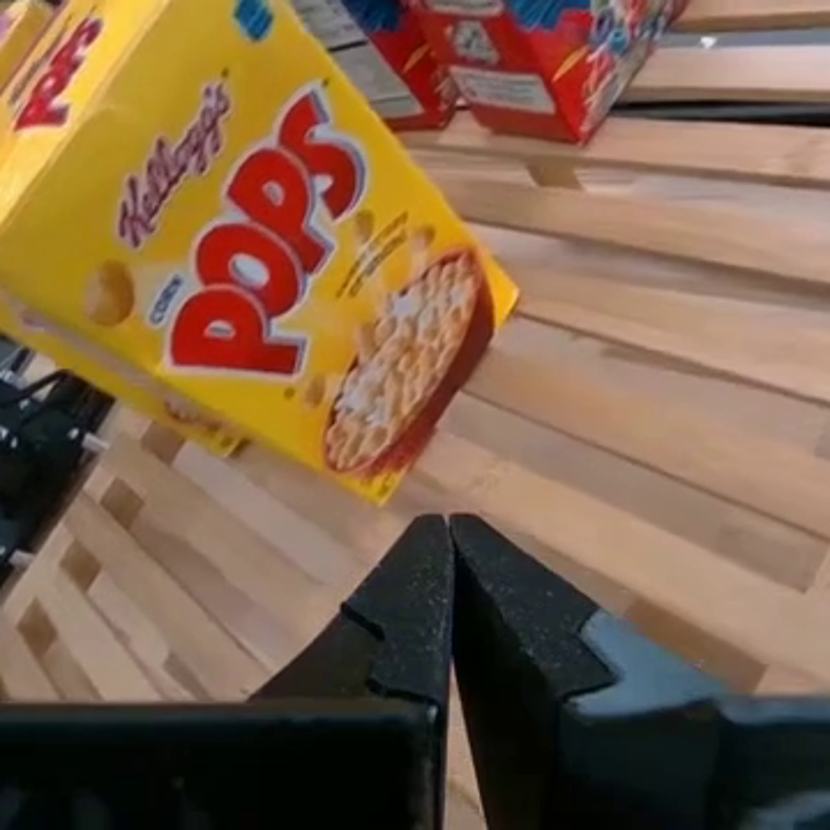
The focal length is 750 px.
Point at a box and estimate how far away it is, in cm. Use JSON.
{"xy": [187, 199], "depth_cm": 13.2}
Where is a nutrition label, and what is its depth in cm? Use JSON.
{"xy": [510, 91], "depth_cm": 20.4}
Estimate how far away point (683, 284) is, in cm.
17.9
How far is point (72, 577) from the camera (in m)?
0.261
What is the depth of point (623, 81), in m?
0.211
